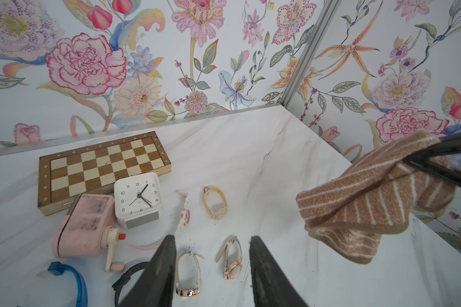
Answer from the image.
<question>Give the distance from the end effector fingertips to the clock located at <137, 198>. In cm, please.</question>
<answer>The clock located at <137, 198> is 28.8 centimetres away.</answer>
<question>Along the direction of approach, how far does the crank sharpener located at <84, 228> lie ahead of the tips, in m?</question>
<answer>Approximately 0.125 metres.</answer>
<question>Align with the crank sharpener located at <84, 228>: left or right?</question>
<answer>Hmm, left.</answer>
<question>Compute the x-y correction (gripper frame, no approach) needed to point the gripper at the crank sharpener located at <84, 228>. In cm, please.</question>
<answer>The gripper should go 20.9 centimetres left and 13.4 centimetres down.</answer>
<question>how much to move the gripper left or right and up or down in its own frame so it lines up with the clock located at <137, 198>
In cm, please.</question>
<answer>In the gripper frame, pointing the fingers straight at the clock located at <137, 198> calls for a shift of 15.7 centimetres left and 14.2 centimetres down.</answer>
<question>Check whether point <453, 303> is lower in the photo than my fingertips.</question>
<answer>Yes.</answer>
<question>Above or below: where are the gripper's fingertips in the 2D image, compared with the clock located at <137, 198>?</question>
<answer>In the 2D image, the gripper's fingertips are below the clock located at <137, 198>.</answer>
